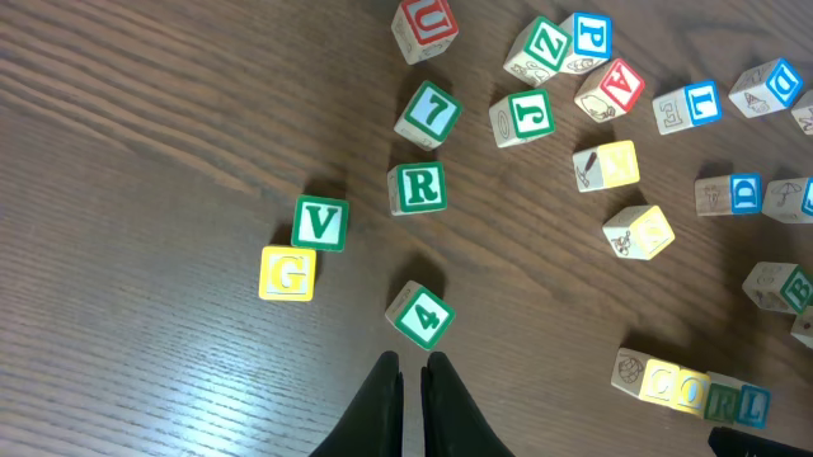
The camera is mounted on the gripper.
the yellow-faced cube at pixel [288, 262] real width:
1 in
